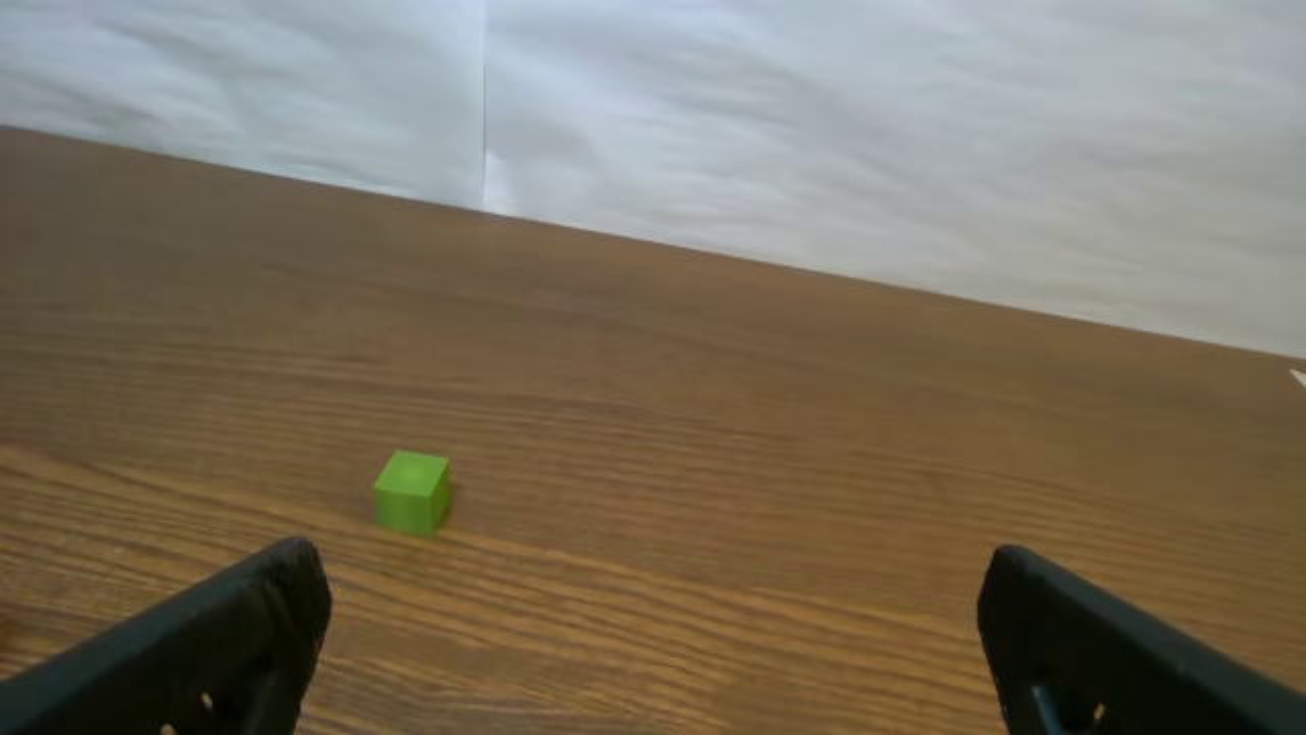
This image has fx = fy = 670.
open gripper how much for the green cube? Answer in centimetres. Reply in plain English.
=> 3.1 centimeters wide.
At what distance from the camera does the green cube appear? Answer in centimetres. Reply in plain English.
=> About 31.2 centimeters from the camera.
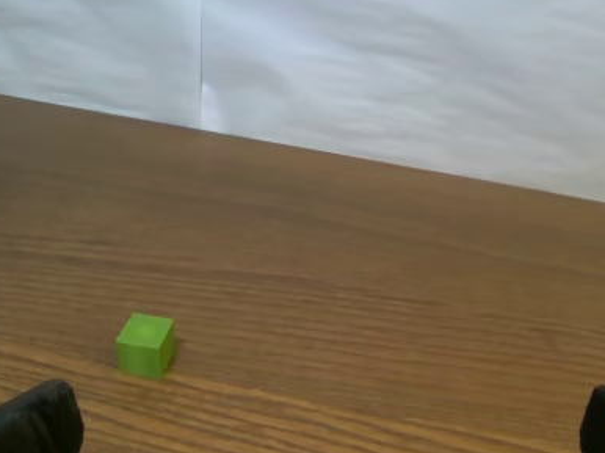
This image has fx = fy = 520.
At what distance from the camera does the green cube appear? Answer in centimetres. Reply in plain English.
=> About 30.6 centimeters from the camera.
